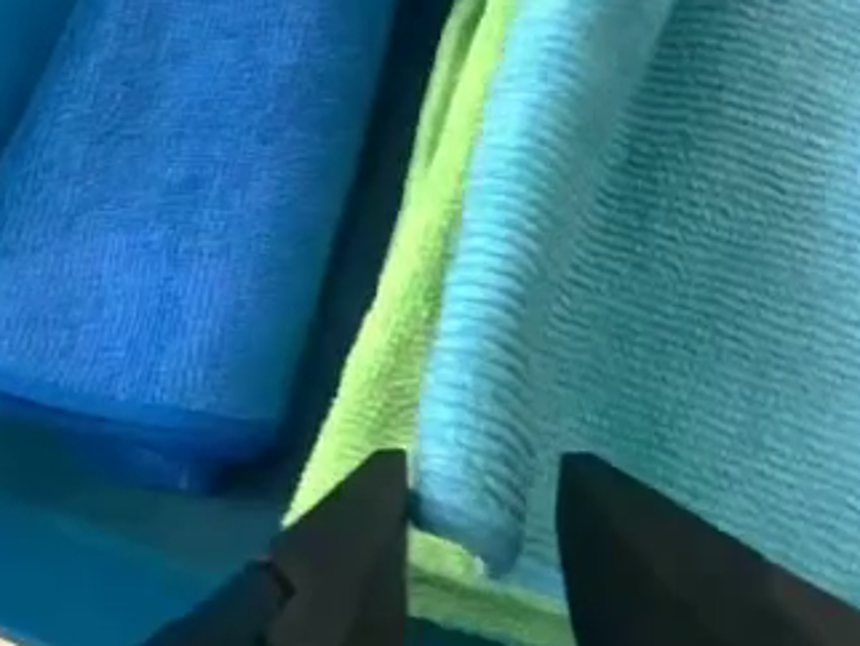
If you covered the right half of this photo with your hand, would most of the folded teal towel at pixel column 799, row 225 still be visible?
No
Which way should the folded blue towel at pixel column 172, row 169 slide to reach the farther side edge of the photo, right or left?
Right
